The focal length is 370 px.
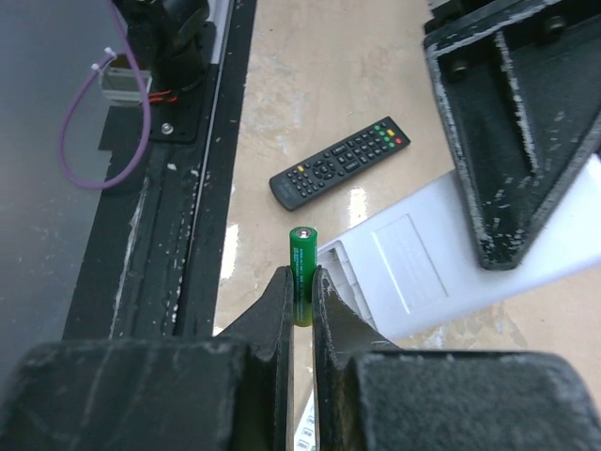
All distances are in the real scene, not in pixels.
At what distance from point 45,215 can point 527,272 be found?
1.555ft

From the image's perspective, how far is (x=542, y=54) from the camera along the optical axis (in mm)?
121

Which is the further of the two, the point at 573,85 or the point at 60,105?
the point at 60,105

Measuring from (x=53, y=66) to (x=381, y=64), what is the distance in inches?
17.51

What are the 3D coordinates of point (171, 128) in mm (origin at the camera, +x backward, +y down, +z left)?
(-454, -127, 169)

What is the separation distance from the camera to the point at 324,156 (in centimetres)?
43.7

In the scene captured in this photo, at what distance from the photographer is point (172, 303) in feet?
1.283

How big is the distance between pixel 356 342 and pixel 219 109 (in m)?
0.461

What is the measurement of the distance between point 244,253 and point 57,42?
1.319 ft

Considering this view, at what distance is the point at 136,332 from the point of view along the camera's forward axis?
1.240ft

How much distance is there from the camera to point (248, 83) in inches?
19.53

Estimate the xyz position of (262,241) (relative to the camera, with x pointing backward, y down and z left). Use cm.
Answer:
(-42.1, 1.2, 5.2)

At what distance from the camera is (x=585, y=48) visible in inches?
4.51

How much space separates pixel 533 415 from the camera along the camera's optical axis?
3.0 centimetres

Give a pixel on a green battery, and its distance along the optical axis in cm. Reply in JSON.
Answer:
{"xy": [302, 258], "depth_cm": 13.6}

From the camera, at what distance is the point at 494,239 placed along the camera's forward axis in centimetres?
12.9

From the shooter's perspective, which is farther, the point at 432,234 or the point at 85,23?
the point at 85,23

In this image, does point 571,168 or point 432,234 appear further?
point 432,234
